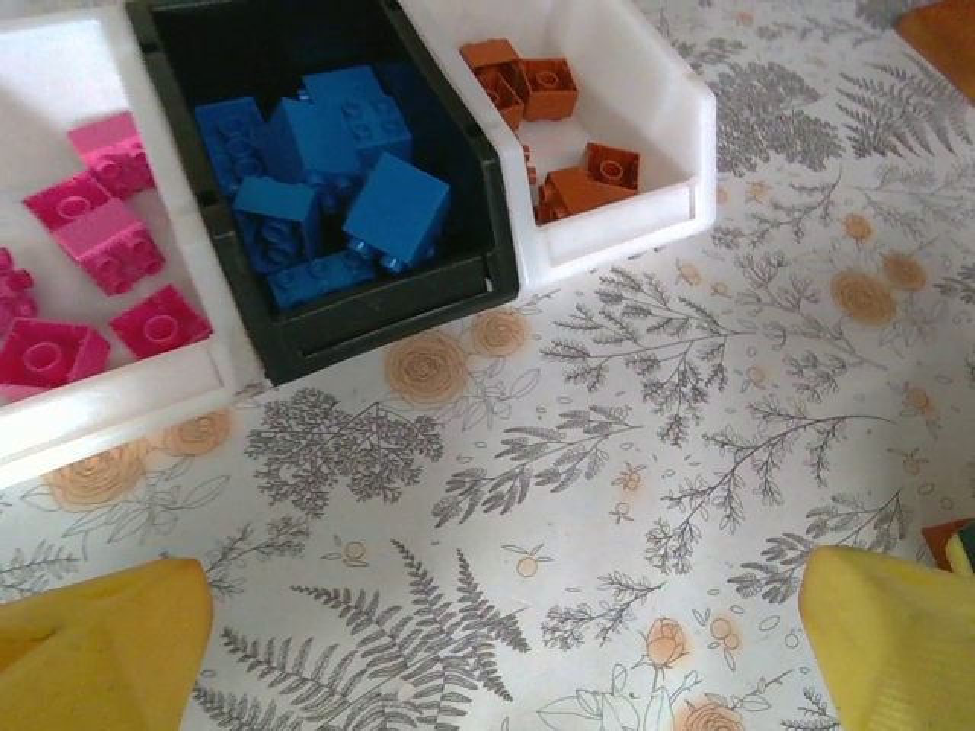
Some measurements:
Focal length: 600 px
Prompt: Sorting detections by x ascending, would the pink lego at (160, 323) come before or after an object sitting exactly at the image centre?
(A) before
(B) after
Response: (A)

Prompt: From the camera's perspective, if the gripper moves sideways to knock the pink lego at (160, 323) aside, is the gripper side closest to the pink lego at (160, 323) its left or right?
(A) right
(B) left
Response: (B)

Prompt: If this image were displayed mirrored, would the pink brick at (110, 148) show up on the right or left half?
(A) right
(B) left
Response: (A)

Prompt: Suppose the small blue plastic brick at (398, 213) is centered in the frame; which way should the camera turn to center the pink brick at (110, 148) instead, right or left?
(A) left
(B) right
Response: (A)

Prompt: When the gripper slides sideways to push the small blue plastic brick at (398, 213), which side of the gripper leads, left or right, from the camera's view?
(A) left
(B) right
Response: (A)

